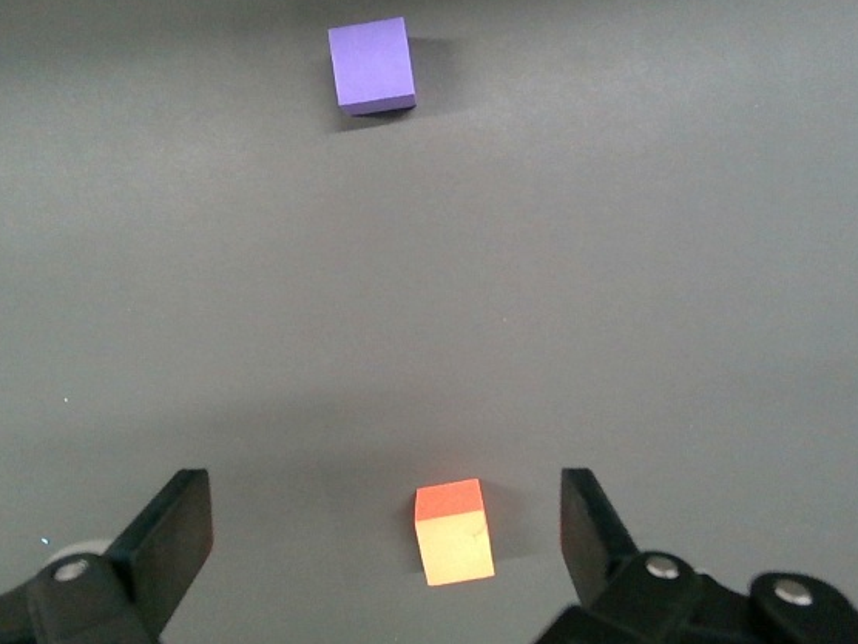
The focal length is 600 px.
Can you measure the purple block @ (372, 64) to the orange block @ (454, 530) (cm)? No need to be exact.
Estimated: 40 cm.
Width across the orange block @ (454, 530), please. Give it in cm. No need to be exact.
It measures about 6 cm.
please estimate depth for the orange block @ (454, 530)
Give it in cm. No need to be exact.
52 cm or so.
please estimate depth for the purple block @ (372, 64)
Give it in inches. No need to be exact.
About 19 in.
